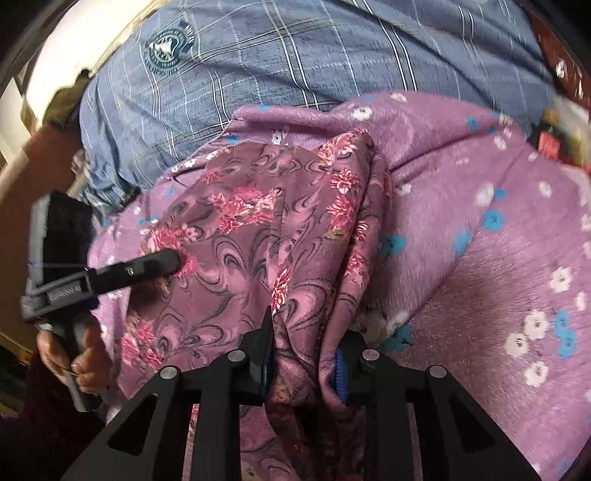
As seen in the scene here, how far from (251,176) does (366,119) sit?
0.430 ft

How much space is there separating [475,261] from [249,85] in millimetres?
383

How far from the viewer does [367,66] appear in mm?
228

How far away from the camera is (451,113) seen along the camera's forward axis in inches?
7.42

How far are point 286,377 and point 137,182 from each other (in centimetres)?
60.7

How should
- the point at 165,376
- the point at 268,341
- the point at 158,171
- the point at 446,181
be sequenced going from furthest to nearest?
the point at 158,171 → the point at 446,181 → the point at 268,341 → the point at 165,376

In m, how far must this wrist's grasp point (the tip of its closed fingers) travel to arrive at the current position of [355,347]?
0.05

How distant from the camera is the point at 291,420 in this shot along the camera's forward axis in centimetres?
7.8

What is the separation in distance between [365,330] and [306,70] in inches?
13.26

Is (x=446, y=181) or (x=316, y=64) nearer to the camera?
(x=446, y=181)

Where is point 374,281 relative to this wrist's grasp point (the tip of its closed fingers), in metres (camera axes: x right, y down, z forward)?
(0.051, -0.017, 0.024)

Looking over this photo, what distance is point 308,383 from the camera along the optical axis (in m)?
0.09

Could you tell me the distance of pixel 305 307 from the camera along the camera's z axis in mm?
94

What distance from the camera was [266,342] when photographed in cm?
8.8

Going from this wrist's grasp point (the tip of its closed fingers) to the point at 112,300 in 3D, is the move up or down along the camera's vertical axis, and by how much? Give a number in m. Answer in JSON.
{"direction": "down", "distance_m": 0.036}

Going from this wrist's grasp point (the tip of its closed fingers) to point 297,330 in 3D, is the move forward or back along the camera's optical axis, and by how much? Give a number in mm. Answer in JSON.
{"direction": "back", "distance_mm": 39}

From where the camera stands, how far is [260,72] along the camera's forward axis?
0.877 feet

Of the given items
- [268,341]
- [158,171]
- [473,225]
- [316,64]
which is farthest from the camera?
[158,171]

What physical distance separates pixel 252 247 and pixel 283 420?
11.8 centimetres

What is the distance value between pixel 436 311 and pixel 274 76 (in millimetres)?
360

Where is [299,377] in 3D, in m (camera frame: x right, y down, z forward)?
(0.000, 0.052, 0.085)

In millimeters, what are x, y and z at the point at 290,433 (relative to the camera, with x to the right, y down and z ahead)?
(-4, 80, 77)

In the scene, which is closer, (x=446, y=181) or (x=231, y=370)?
(x=231, y=370)

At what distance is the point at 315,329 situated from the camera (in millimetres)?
91

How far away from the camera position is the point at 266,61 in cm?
25.3

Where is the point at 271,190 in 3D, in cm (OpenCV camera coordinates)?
(-2.6, -5.6, 19.8)

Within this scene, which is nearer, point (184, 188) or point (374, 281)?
point (374, 281)
